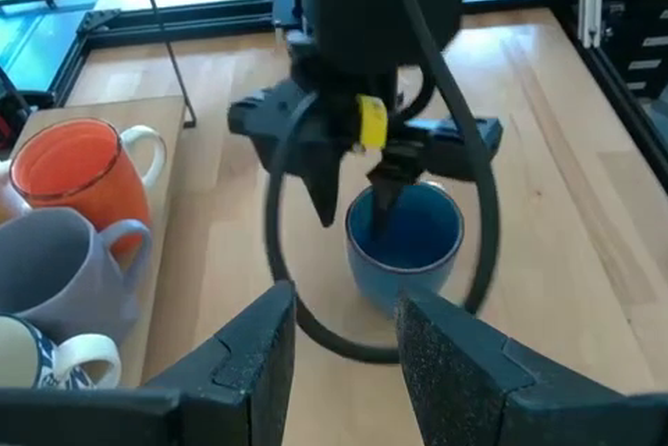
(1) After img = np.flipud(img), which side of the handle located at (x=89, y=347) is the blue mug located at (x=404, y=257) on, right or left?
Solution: right
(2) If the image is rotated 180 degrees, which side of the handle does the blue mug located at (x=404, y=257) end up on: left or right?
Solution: left
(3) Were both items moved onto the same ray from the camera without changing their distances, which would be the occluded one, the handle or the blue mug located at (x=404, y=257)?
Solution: the blue mug
